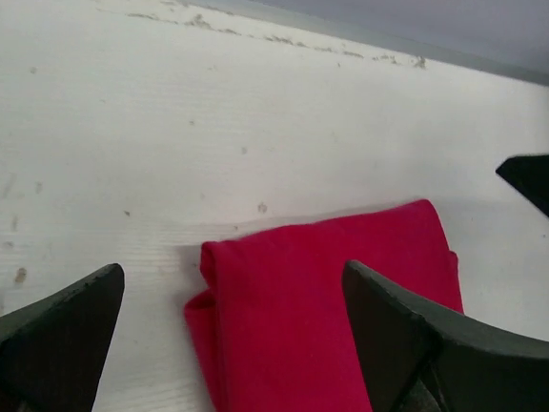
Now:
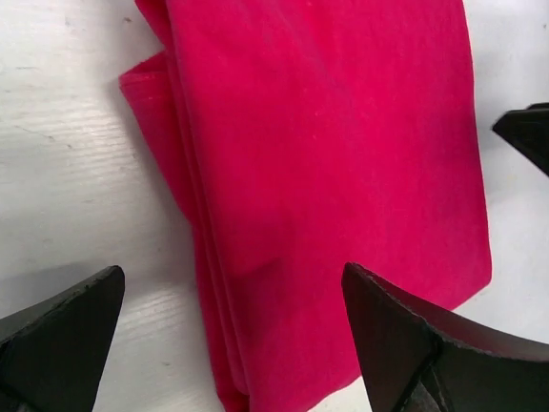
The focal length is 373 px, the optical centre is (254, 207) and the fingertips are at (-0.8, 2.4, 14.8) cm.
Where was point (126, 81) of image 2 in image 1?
[186, 306]
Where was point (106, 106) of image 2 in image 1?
[171, 318]
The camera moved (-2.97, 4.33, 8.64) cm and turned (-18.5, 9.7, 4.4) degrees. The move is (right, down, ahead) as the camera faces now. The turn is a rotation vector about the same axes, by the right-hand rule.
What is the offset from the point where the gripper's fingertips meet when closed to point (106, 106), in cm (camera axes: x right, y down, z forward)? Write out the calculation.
In image 1: (171, 318)
Lens distortion: small
With the camera's turn undone = (171, 318) rotated by (18.5, -9.7, -4.4) degrees = (111, 205)
Disparity in y = 205 - 106 = 99 px
Pixels from centre = 205 - 207 = -2 px
Depth = (focal length * move down - pixels from centre * move ahead) / disparity = (373 * 4.33 - (-2) * 8.64) / 99 = (1615.09 - (-17.28)) / 99 = 1632.37 / 99 = 16.5 cm
Right of the camera = (x - centre x) * depth / focal length = (106 - 254) * 16.5 / 373 = -6.5 cm
Down from the camera = (y - centre y) * depth / focal length = (106 - 207) * 16.5 / 373 = -4.5 cm
From the fingertips = (right, down, depth) - fingertips = (-6.5, -4.5, 16.5) - (-0.8, 2.4, 14.8) = (-5.7, -6.9, 1.7) cm
Between the fingers? no
